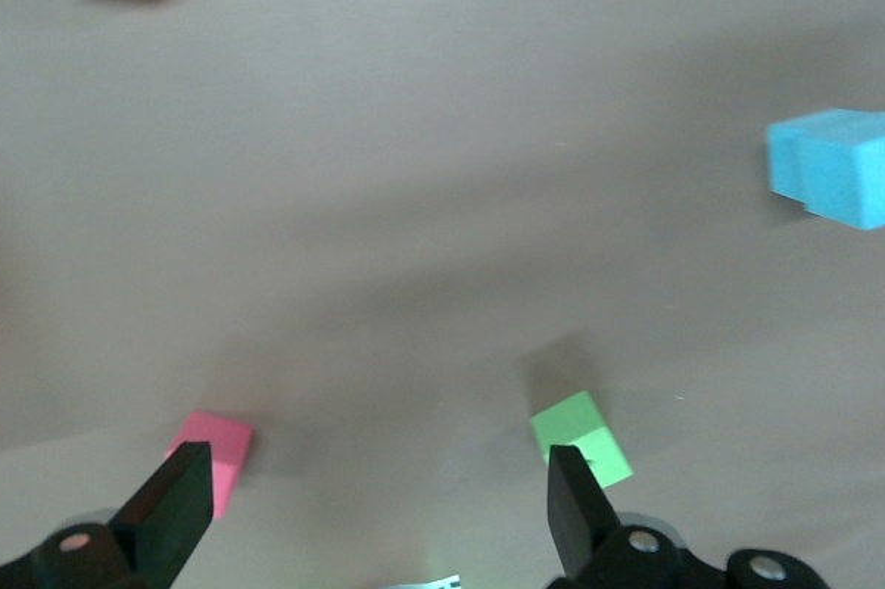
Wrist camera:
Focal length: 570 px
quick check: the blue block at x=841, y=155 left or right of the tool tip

Right

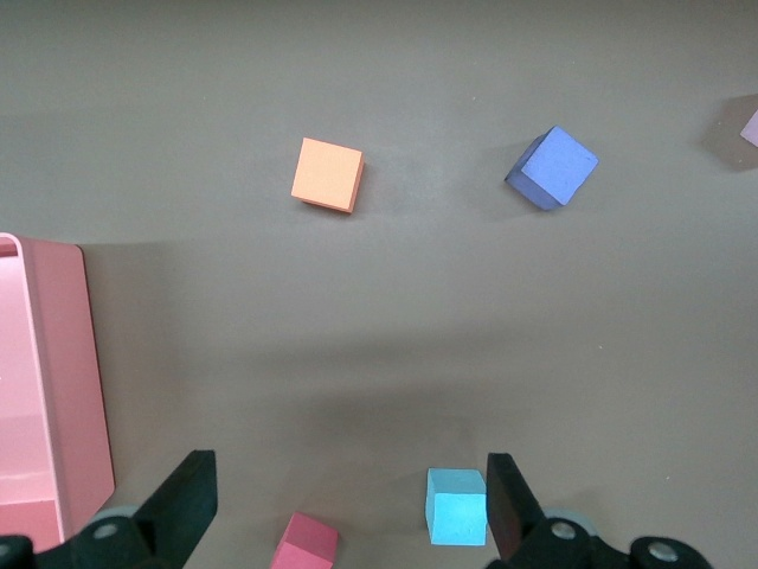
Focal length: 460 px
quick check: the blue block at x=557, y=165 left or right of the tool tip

Right

